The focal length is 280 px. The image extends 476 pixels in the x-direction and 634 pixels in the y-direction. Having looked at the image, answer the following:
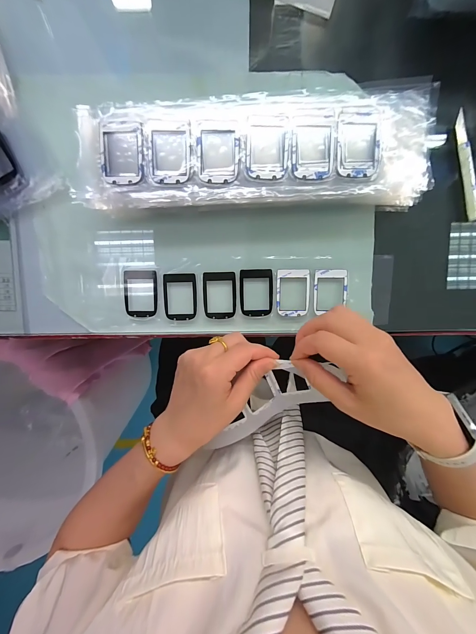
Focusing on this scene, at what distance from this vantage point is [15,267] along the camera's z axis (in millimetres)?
306

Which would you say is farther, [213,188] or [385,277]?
[385,277]

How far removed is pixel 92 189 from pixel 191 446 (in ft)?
0.805

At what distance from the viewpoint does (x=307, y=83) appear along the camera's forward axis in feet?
0.932

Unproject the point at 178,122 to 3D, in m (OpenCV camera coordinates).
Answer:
(-0.051, -0.167, 0.237)

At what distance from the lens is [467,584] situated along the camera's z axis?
202 mm

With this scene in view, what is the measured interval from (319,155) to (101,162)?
190mm

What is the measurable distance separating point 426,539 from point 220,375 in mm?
215

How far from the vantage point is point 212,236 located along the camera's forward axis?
0.290 metres

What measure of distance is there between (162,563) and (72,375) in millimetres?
409

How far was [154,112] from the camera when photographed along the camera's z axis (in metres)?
0.237

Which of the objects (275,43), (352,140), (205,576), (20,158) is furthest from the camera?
(275,43)

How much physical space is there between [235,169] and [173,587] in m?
0.324

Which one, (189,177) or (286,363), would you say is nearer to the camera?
(189,177)

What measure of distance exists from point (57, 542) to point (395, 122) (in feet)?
1.738

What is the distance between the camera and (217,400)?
0.773 ft

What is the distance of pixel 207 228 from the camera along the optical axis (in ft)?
0.938

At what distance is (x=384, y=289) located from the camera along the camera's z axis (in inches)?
12.00

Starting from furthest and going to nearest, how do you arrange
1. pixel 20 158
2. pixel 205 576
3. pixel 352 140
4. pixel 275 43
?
pixel 275 43 > pixel 20 158 > pixel 352 140 > pixel 205 576

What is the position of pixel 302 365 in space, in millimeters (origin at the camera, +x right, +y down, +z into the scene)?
(59, 44, 252)

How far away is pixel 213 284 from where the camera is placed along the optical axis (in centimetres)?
30.2

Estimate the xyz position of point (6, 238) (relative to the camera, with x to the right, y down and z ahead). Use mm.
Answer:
(-256, -87, 305)

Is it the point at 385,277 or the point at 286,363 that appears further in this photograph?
the point at 385,277
